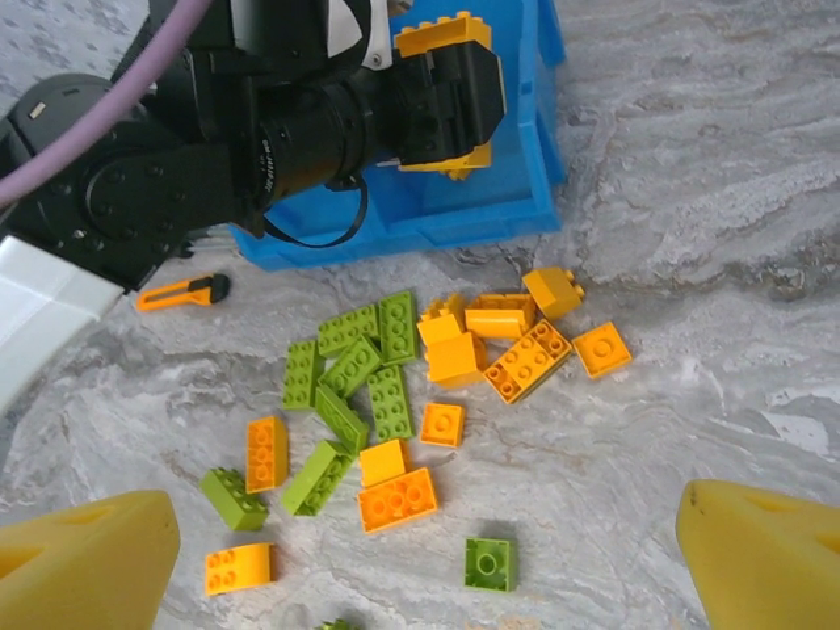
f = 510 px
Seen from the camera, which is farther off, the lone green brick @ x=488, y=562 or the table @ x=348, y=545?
the table

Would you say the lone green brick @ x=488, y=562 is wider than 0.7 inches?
yes

